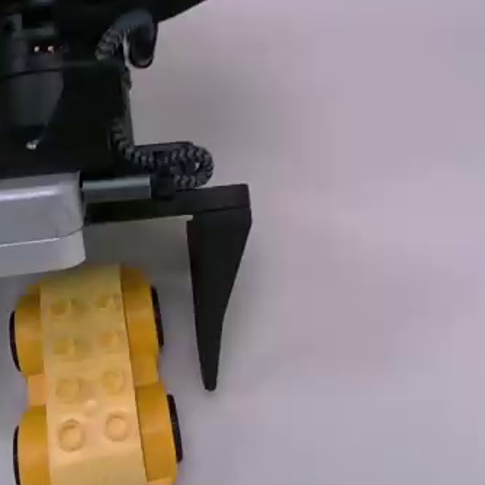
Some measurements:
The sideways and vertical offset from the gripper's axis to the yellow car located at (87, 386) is 5.9 centimetres to the left and 7.9 centimetres down.
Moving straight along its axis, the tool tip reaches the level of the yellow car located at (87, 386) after 8.5 centimetres.
